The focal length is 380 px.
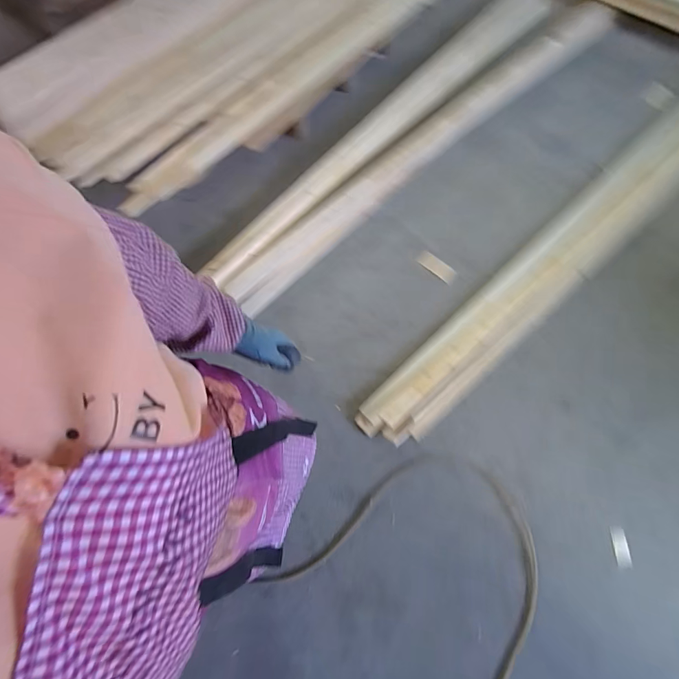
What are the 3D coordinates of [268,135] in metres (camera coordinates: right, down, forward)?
(-0.305, -0.874, 1.627)

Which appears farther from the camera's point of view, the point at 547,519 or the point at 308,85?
the point at 308,85

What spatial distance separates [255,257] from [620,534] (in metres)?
1.521

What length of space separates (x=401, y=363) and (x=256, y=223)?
77.4 centimetres

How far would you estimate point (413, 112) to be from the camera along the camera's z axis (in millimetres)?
1732

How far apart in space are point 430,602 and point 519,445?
0.620 meters

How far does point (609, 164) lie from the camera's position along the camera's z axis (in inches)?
68.05

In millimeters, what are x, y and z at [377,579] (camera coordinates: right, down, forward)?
(114, 726, 1171)

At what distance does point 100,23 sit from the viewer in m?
1.616

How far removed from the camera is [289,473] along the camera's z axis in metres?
0.652

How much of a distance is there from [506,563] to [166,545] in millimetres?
1236

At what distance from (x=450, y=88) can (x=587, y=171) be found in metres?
0.737

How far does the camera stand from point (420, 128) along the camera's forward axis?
1.666m

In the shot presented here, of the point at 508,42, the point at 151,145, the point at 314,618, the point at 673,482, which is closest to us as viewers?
the point at 314,618

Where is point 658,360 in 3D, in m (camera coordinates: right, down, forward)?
(1.135, 0.072, 1.376)

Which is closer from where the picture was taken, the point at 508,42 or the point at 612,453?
the point at 612,453

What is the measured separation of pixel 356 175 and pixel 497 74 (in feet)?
2.949

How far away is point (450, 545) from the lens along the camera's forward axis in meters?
1.232

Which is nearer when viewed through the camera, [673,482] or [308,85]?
[673,482]

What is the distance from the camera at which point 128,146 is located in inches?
58.83

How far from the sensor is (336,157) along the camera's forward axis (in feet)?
5.317

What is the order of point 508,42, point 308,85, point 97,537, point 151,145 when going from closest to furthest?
point 97,537
point 151,145
point 308,85
point 508,42

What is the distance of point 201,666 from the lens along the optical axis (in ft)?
3.437
